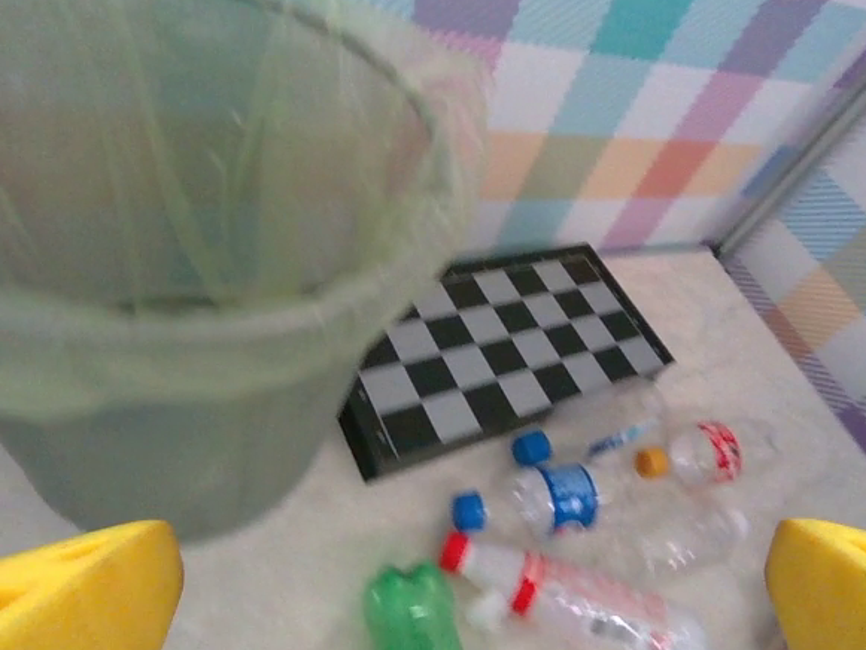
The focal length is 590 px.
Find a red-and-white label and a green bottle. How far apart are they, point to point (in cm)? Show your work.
Red-and-white label: pixel (723, 442), depth ~ 55.5 cm
Green bottle: pixel (409, 606), depth ~ 38.0 cm
Offset in the image plane ~ 29.1 cm
Depth offset = 55.5 - 38.0 = 17.5 cm
Straight-line distance = sqrt(offset in the image plane**2 + depth offset**2) = sqrt(29.1**2 + 17.5**2) = 34.0 cm
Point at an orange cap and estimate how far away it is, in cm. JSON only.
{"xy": [650, 459], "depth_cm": 54.0}
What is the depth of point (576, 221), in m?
0.730
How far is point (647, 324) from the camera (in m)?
0.657
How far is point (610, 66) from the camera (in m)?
0.547
